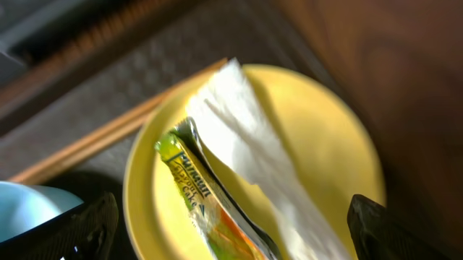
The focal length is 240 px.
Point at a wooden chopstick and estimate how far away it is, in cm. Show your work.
Location: (127, 123)
Opposite edges: (116, 118), (126, 135)
Size in pixels = √((126 − 116)² + (135 − 118)²) = 20 px
Actual size ≈ 1.7 cm
Distance from the camera = focal length × actual size ÷ size in pixels = 240 × 1.7 ÷ 20 = 20.4 cm
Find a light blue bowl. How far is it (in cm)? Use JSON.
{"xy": [32, 204], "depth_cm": 18.9}
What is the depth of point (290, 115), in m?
0.175
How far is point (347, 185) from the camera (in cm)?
17.3
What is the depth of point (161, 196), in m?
0.186
